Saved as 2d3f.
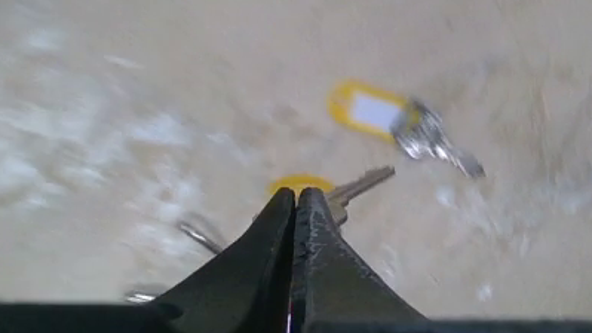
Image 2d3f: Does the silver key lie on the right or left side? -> Right
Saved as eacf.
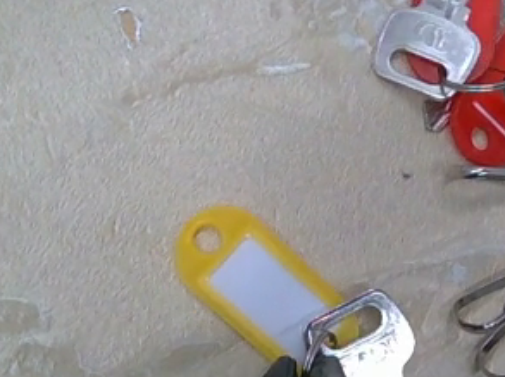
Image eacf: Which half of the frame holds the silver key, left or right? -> Right
